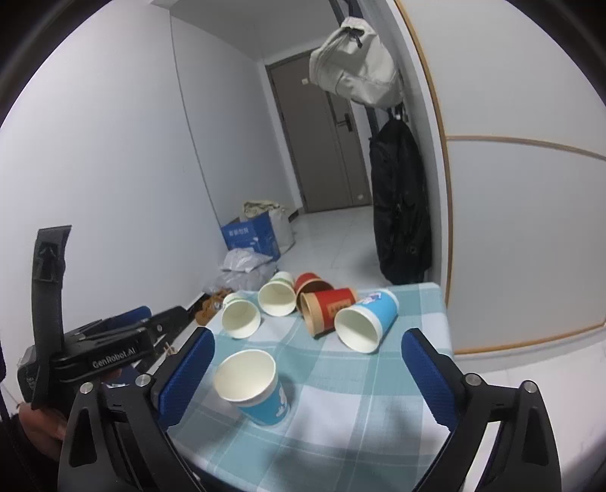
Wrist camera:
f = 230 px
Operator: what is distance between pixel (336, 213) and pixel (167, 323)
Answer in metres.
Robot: 2.528 m
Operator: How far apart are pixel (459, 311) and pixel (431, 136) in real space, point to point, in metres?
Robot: 0.398 m
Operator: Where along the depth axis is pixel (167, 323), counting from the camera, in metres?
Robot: 0.160 m
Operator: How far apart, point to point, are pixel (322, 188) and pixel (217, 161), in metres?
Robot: 1.420 m
